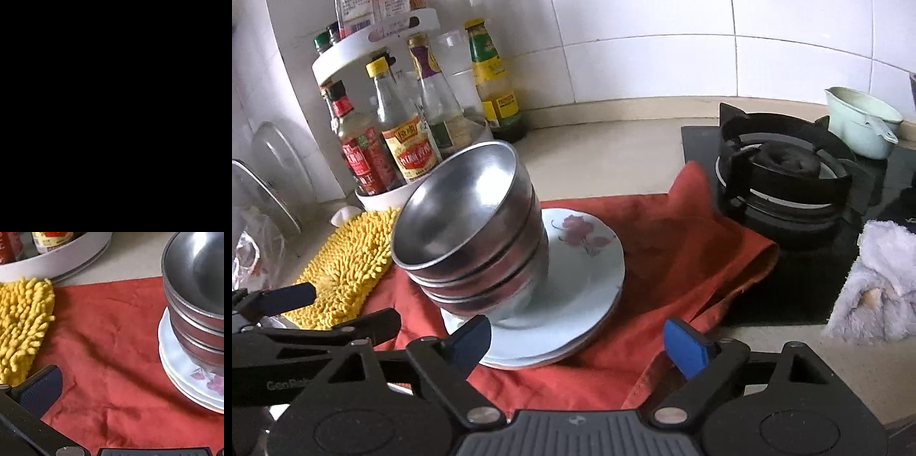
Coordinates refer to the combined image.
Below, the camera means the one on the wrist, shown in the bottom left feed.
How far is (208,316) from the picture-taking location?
0.540ft

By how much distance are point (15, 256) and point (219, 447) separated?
1.255 feet

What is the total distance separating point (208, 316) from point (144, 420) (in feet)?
0.40

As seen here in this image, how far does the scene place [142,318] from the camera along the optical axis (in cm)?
35.1

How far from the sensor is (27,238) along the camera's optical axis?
455mm

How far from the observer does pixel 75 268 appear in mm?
449

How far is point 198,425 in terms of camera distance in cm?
23.1

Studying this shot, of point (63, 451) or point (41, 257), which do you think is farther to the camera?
point (41, 257)

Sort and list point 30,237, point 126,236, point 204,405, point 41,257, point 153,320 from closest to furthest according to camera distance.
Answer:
point 204,405, point 153,320, point 41,257, point 30,237, point 126,236

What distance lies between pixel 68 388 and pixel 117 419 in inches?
2.72

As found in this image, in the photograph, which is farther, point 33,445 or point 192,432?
point 192,432

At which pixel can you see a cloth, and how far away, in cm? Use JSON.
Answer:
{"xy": [111, 351], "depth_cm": 32.0}

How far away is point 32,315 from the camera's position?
1.210 ft

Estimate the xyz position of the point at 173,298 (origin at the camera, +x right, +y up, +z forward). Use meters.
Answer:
(0.041, 0.030, 0.184)

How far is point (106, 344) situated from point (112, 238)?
28.1 cm

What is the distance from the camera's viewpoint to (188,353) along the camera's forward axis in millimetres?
218

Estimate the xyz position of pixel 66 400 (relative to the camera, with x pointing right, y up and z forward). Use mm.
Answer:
(-48, -59, 287)

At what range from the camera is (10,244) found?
1.295 feet
